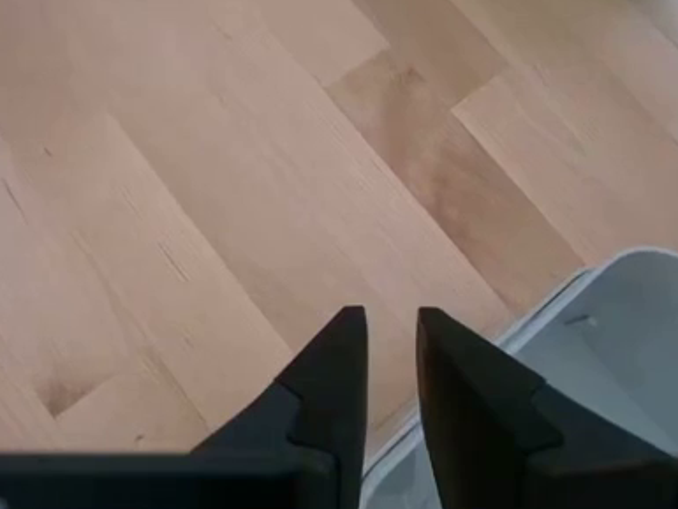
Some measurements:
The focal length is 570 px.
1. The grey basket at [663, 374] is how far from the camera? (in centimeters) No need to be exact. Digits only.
23
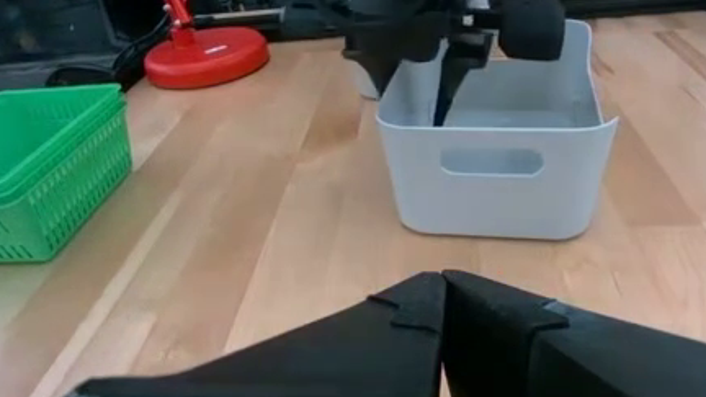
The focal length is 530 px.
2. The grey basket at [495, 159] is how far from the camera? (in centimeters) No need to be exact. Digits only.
32
